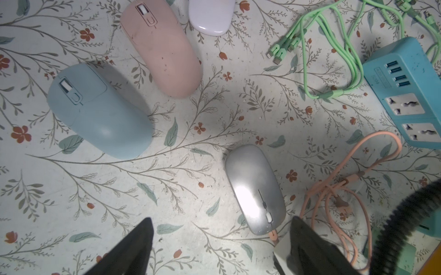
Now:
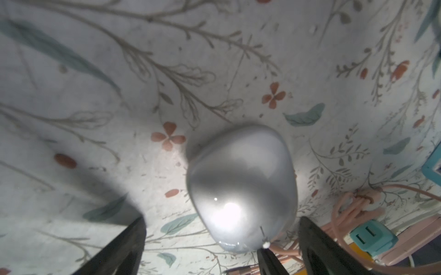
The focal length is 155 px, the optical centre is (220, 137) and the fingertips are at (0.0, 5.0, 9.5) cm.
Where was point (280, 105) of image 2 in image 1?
[263, 142]
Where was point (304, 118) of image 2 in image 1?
[278, 143]
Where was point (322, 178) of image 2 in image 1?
[317, 171]
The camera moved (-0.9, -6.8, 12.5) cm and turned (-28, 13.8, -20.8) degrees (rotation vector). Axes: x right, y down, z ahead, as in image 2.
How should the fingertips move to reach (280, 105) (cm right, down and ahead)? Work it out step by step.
In image 1: (263, 142)
Lens distortion: small
Corrected for the turn = (263, 142) rotated by (28, -13.8, 20.8) degrees = (236, 73)
Parallax in x = 236 - 280 = -44 px
Pixels from centre = 236 - 220 = 16 px
Depth = (focal length · move right - pixels from centre · move ahead) / parallax = (155 · (-0.9) - 16 · 12.5) / (-44) = (-139.5 - 200) / (-44) = -339.5 / (-44) = 7.7 cm
Right of the camera = (x - centre x) · depth / focal length = (280 - 220) · 7.7 / 155 = 3.0 cm
Down from the camera = (y - centre y) · depth / focal length = (105 - 137) · 7.7 / 155 = -1.6 cm
Offset = (right, down, depth) - fingertips = (3.0, -1.6, 7.7) - (0.0, 5.0, 9.5) = (3.0, -6.6, -1.8) cm
If I closed now, would that point be between the fingertips? no
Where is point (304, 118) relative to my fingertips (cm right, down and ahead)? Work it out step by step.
In image 1: (278, 143)
Lens distortion: small
Corrected for the turn = (278, 143) rotated by (28, -13.8, 20.8) degrees = (249, 81)
Parallax in x = 249 - 304 = -55 px
Pixels from centre = 249 - 220 = 29 px
Depth = (focal length · move right - pixels from centre · move ahead) / parallax = (155 · (-0.9) - 29 · 12.5) / (-55) = (-139.5 - 362.5) / (-55) = -502 / (-55) = 9.1 cm
Right of the camera = (x - centre x) · depth / focal length = (304 - 220) · 9.1 / 155 = 4.9 cm
Down from the camera = (y - centre y) · depth / focal length = (118 - 137) · 9.1 / 155 = -1.1 cm
Offset = (right, down, depth) - fingertips = (4.9, -1.1, 9.1) - (0.0, 5.0, 9.5) = (4.9, -6.1, -0.4) cm
If I closed now, would that point be between the fingertips? no
